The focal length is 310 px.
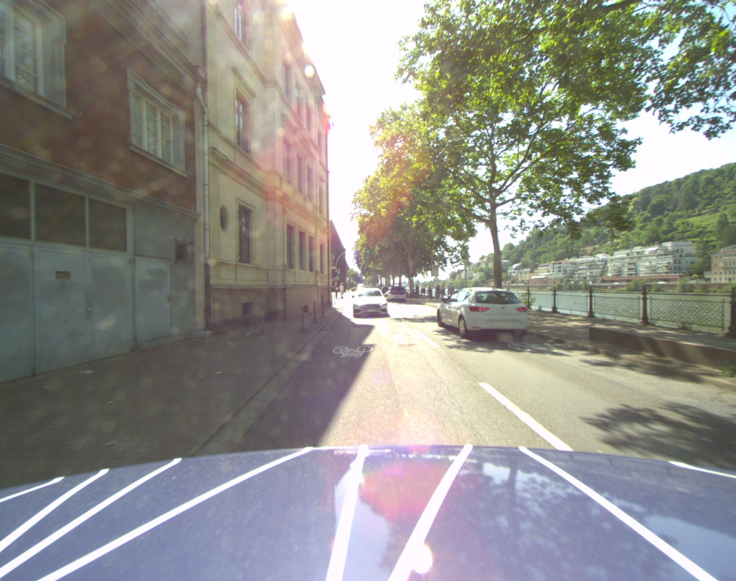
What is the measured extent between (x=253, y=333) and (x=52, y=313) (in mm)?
5748

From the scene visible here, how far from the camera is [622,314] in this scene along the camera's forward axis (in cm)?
1178

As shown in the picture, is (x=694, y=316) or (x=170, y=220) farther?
(x=694, y=316)

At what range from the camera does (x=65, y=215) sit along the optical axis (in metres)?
6.93

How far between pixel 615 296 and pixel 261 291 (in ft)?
45.2

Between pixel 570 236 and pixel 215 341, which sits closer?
pixel 215 341

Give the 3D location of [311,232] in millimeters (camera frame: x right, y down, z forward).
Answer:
(-3325, -3367, 17887)

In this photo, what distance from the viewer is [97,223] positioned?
22.3 feet

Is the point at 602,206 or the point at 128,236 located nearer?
the point at 128,236

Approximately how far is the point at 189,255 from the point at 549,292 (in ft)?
54.2

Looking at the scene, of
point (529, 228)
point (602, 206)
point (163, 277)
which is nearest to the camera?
point (163, 277)

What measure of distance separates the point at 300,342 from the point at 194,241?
422 cm

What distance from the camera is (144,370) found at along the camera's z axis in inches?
239

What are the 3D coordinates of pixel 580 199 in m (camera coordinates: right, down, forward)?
(12.20, -5.24, 18.05)

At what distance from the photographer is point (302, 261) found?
16993 mm

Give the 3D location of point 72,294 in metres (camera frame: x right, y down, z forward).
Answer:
(-5.54, 0.08, 5.72)

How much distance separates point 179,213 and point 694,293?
1471 centimetres

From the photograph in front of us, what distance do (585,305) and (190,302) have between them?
51.1 feet

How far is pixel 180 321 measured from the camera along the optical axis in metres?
8.45

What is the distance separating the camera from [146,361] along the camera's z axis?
6735mm

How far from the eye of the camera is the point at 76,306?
578cm

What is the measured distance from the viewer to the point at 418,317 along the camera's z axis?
1499cm

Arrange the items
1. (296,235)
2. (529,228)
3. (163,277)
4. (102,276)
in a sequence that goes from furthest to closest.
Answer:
1. (529,228)
2. (296,235)
3. (163,277)
4. (102,276)
